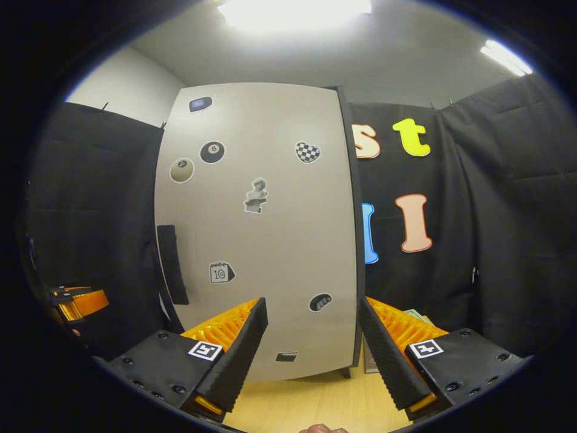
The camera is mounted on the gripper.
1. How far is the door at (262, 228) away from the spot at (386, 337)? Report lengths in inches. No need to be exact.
About 10 inches
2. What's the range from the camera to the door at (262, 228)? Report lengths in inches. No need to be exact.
About 12 inches
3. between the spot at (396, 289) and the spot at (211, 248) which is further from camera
The spot at (396, 289)
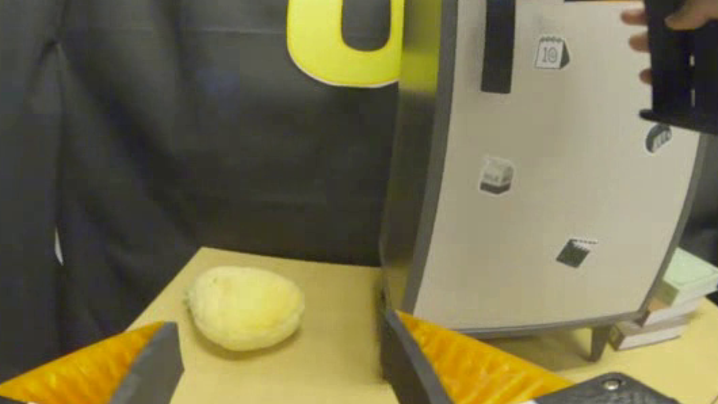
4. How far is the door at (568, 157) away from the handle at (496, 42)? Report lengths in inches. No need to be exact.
About 7 inches
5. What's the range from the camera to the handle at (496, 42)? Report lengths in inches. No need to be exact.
About 16 inches
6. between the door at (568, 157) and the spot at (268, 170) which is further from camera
The spot at (268, 170)
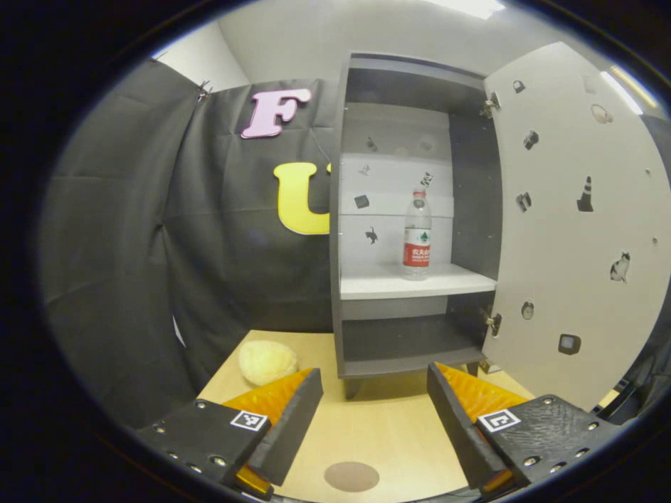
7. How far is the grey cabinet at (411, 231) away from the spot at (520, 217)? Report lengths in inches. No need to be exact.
About 10 inches
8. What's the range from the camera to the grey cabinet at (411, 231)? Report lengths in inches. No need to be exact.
About 19 inches
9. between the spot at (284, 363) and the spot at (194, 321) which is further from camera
The spot at (194, 321)
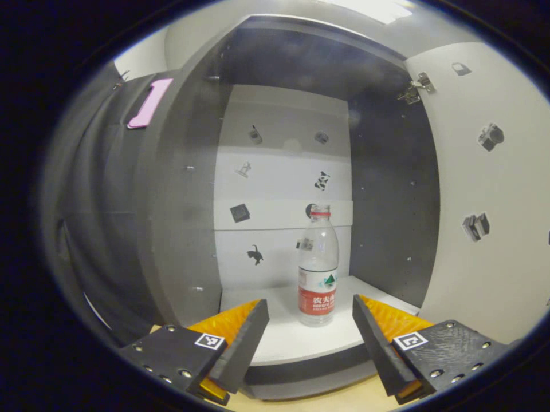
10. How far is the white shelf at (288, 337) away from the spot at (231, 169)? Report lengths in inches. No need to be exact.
About 16 inches
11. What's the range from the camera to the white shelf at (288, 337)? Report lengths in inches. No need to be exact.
About 9 inches
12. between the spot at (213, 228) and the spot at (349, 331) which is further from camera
The spot at (213, 228)
